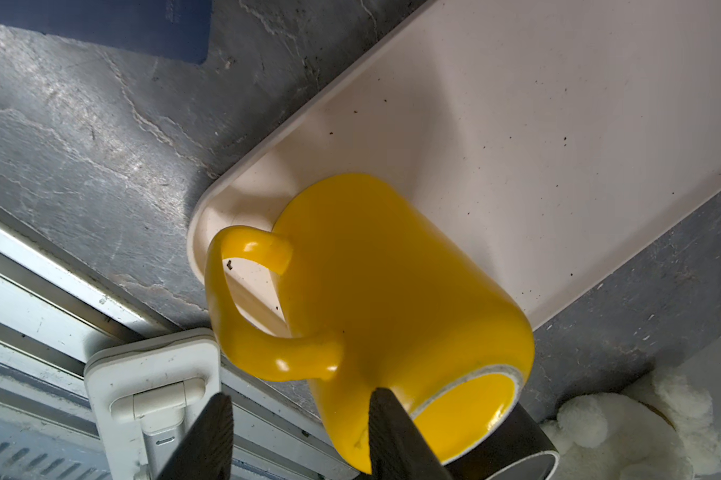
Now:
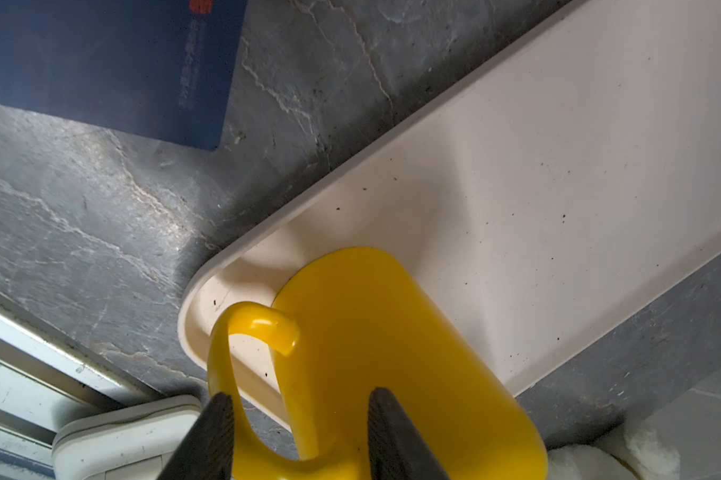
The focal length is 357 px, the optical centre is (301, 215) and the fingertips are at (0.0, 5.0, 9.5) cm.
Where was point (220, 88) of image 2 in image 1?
[202, 0]
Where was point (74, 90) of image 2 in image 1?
[70, 9]
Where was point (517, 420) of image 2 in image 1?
[506, 298]
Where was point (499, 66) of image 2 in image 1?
out of view
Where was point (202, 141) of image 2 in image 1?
[190, 54]
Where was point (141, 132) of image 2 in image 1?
[133, 47]
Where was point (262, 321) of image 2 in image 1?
[256, 243]
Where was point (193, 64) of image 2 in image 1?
out of view
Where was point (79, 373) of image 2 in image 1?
[102, 305]
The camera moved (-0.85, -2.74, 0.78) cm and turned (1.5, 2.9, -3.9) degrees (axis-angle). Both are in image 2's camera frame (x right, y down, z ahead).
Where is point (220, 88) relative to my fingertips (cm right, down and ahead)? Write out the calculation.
Same point in image 1: (202, 0)
Lens distortion: small
Corrected for the turn = (202, 0) rotated by (-1.5, -2.9, 3.9) degrees = (199, 3)
Parallax in y = 3 − 88 = -85 px
Pixels from centre = 3 − 215 = -212 px
Depth = (focal length × move down − pixels from centre × move ahead) / parallax = (357 × (-2.74) − (-212) × 0.78) / (-85) = (-978.18 − (-165.36)) / (-85) = -812.82 / (-85) = 9.6 cm
Right of the camera ≈ -2.2 cm
Down from the camera ≈ -3.2 cm
From the fingertips = (right, down, depth) − fingertips = (-2.2, -3.2, 9.6) − (0.0, 5.0, 9.5) = (-2.2, -8.2, 0.1) cm
If I closed now, would that point be between the fingertips? no
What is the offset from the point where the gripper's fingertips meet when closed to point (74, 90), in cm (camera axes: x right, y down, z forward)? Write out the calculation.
Same point in image 1: (70, 9)
Lens distortion: small
Corrected for the turn = (70, 9) rotated by (-1.5, -2.9, 3.9) degrees = (62, -1)
Parallax in y = -1 − 90 = -91 px
Pixels from centre = -1 − 215 = -216 px
Depth = (focal length × move down − pixels from centre × move ahead) / parallax = (357 × (-2.74) − (-216) × 0.78) / (-91) = (-978.18 − (-168.48)) / (-91) = -809.7 / (-91) = 8.9 cm
Right of the camera ≈ -5.7 cm
Down from the camera ≈ -2.9 cm
From the fingertips = (right, down, depth) − fingertips = (-5.7, -2.9, 8.9) − (0.0, 5.0, 9.5) = (-5.7, -7.9, -0.6) cm
If I closed now, would that point be between the fingertips? no
